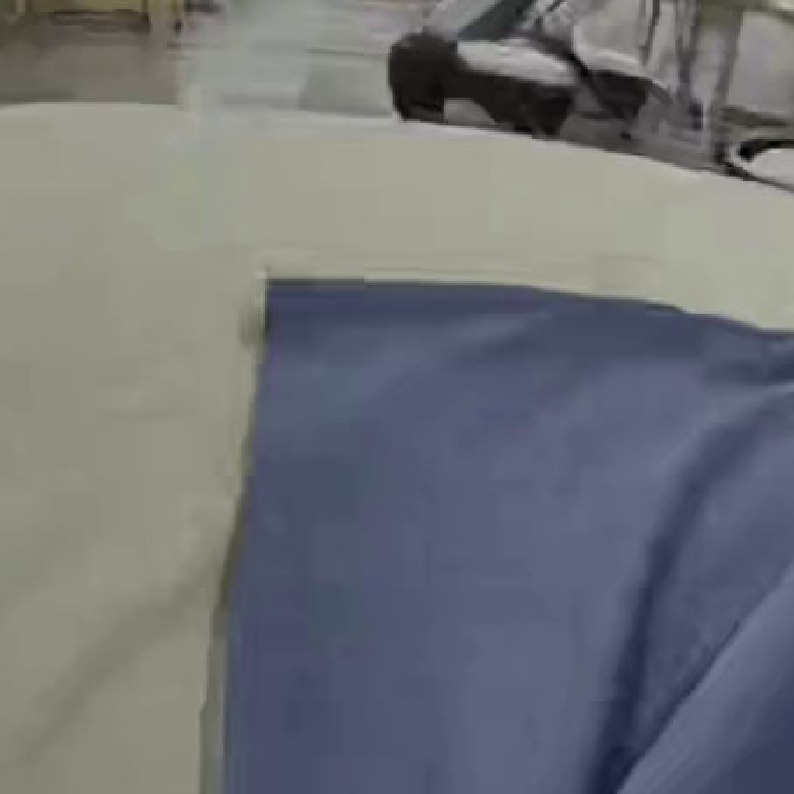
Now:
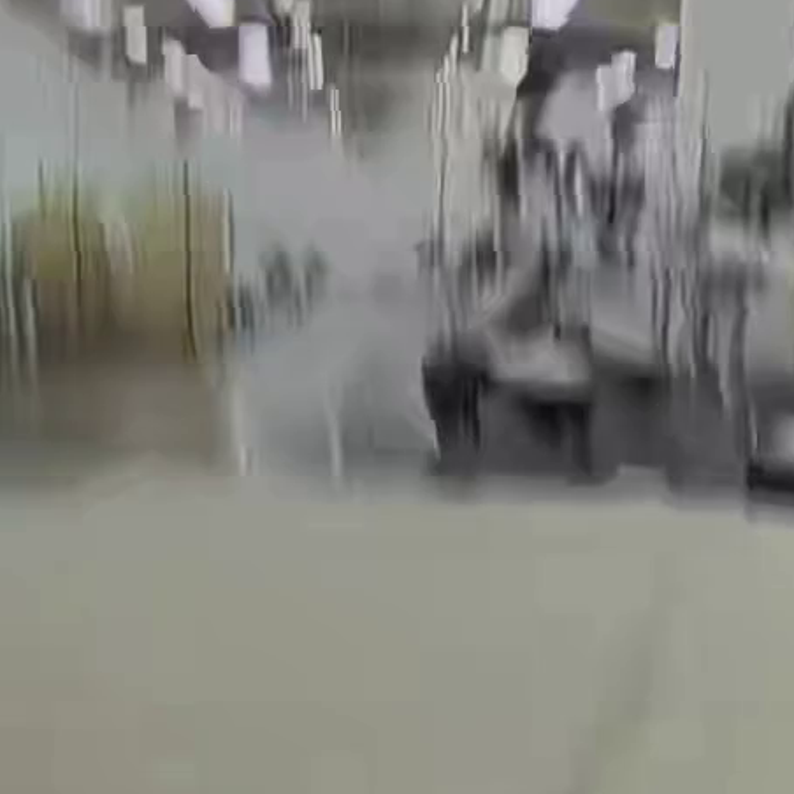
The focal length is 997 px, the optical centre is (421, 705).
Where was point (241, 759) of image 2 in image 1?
[174, 316]
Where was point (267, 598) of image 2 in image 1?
[213, 204]
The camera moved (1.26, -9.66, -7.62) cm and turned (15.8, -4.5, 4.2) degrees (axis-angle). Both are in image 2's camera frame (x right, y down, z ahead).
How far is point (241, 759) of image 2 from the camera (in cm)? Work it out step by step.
In image 1: (174, 316)
Lens distortion: too large to triangulate
Depth ≈ 66.5 cm
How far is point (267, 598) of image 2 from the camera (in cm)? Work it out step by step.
In image 1: (213, 204)
Lens distortion: too large to triangulate
Depth ≈ 104.4 cm
